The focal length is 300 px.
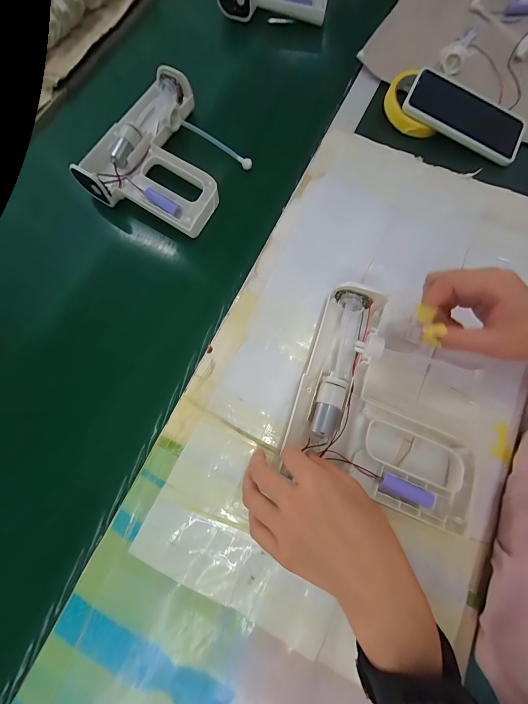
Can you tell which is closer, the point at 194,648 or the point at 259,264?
the point at 194,648

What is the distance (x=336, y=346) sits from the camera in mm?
330

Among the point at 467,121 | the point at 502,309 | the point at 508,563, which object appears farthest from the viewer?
the point at 467,121

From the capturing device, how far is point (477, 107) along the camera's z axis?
0.418 m

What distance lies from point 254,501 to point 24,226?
1.877 feet

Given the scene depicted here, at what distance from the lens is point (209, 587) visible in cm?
27.7

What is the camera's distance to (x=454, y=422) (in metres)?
0.321

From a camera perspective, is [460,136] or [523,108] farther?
[523,108]

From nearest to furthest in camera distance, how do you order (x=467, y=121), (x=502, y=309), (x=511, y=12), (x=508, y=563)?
(x=502, y=309)
(x=508, y=563)
(x=467, y=121)
(x=511, y=12)

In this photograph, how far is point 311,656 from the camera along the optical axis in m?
0.267

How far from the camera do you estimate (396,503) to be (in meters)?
0.280

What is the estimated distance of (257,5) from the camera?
0.535 m

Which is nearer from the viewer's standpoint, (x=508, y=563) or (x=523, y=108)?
(x=508, y=563)

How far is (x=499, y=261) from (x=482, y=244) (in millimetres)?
31

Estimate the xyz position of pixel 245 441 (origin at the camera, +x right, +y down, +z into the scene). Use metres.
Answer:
(-0.020, 0.094, 0.315)

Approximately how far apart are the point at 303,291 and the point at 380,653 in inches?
12.63

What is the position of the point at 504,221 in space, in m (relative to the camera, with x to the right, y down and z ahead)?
(0.318, -0.172, 0.395)

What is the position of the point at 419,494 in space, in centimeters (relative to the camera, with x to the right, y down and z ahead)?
(14.5, 13.3, 27.9)

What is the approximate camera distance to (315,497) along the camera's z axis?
21.6cm

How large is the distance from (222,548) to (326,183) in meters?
0.459

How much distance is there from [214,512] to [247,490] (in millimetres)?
67

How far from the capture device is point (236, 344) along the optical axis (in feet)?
1.121

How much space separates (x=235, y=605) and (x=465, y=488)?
0.243m
